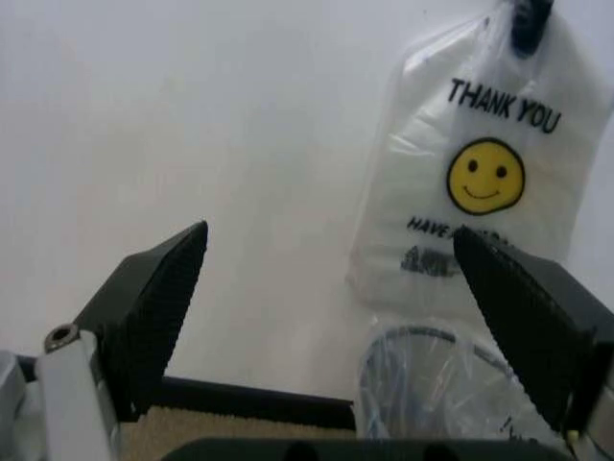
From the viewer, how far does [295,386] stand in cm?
58.5

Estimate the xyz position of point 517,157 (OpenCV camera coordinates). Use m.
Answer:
(0.310, -0.082, 0.454)

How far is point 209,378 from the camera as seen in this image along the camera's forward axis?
22.41 inches

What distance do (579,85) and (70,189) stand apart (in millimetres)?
758

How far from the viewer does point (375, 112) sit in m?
0.463

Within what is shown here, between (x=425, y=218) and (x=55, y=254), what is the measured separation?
0.582 m

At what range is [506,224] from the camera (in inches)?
19.13

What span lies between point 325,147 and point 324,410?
376 mm

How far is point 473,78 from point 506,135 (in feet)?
0.264

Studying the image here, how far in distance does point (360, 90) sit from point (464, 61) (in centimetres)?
14.5

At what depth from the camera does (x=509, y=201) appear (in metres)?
0.474

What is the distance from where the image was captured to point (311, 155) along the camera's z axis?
0.476 m

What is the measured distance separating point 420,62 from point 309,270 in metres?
0.288

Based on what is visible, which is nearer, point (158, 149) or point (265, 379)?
point (158, 149)

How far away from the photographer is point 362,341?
567mm

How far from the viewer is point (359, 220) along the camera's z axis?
1.591 ft

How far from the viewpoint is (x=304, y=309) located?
1.787 feet

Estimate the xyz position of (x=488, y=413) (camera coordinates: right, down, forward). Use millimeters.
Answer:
(218, 162, 370)

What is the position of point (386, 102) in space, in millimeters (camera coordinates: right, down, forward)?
(116, -141, 449)

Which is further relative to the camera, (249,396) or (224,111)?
(249,396)
